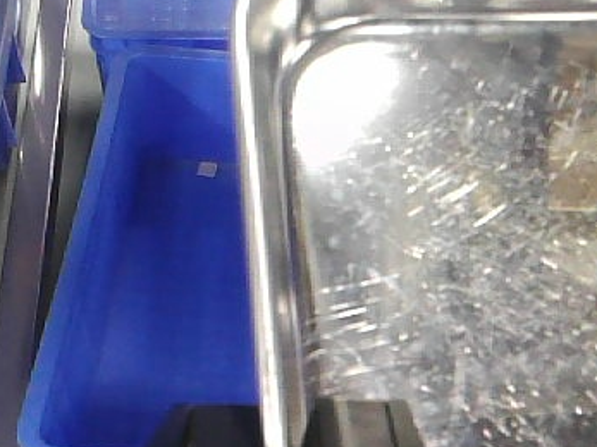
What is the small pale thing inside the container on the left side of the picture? A small whitish square patch
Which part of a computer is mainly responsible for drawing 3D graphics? The graphics processor (GPU)
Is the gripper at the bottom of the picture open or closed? It is at least partly open, with a gap between its two dark fingers.
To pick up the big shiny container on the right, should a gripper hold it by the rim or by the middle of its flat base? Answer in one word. Rim
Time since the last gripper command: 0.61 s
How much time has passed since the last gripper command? 0.61 s
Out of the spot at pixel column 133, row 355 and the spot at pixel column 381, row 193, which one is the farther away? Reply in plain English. Looks like the spot at pixel column 133, row 355.
